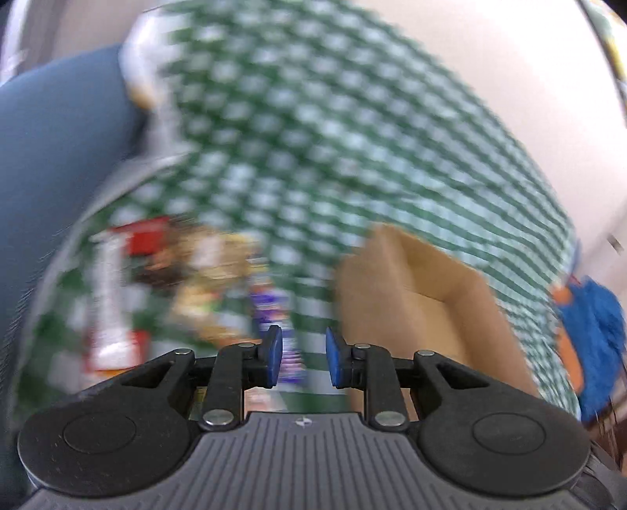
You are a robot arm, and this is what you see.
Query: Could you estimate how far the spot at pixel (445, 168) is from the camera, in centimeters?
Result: 64.2
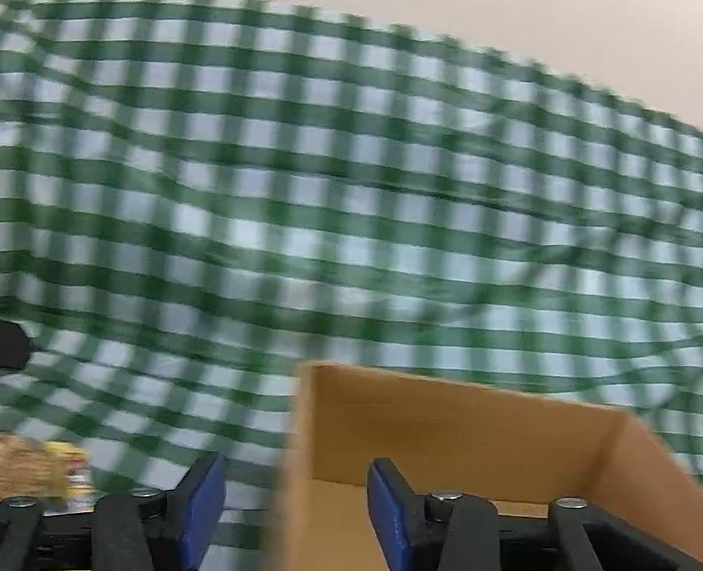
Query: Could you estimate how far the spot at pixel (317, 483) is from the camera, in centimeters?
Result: 42.4
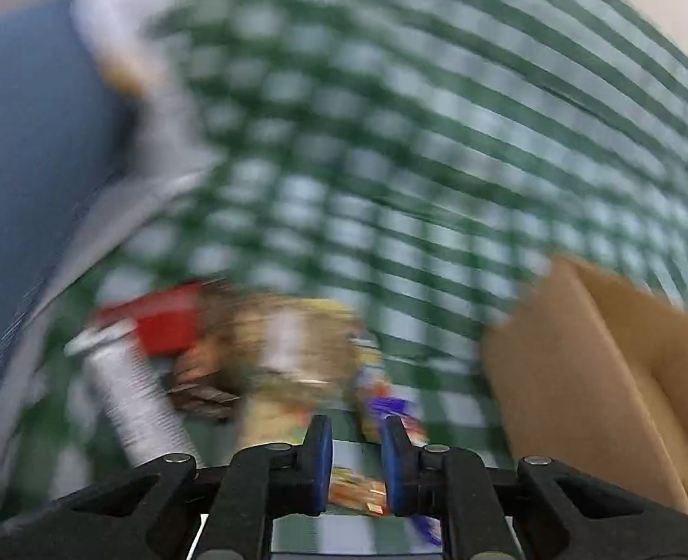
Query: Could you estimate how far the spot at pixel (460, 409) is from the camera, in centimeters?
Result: 37.7
